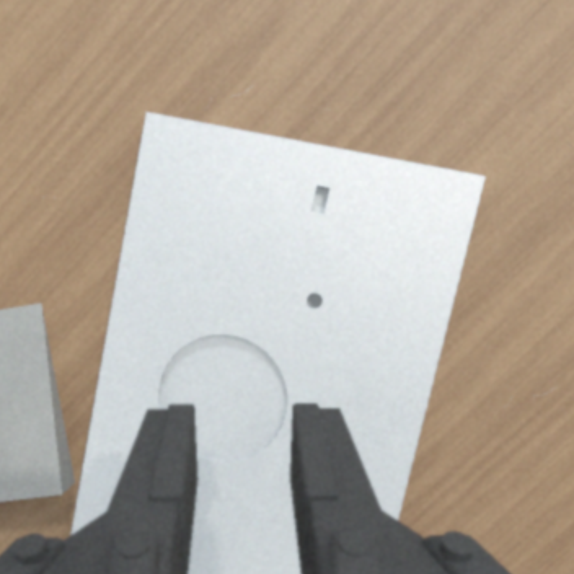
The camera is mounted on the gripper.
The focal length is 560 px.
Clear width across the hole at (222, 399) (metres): 0.050
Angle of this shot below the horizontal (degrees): 88
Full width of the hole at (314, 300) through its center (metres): 0.006
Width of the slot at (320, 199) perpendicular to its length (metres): 0.005
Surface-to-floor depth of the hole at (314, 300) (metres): 0.008
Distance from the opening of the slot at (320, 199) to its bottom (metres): 0.005
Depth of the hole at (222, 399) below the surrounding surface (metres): 0.004
